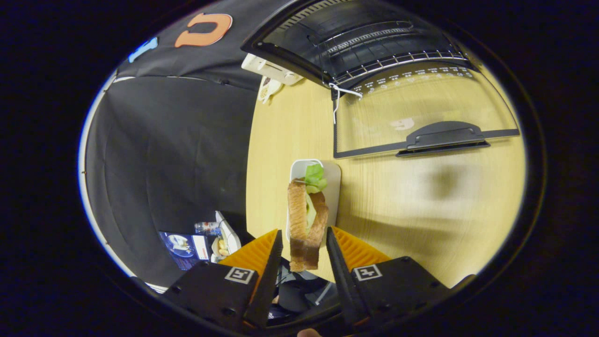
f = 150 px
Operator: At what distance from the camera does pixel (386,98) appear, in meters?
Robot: 0.17m
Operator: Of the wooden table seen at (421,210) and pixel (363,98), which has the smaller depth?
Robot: the wooden table seen at (421,210)
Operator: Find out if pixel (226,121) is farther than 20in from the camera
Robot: yes
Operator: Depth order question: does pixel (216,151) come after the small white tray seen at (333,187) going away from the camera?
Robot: yes
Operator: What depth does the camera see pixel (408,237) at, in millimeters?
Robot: 143mm
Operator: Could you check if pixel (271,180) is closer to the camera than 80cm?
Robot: yes
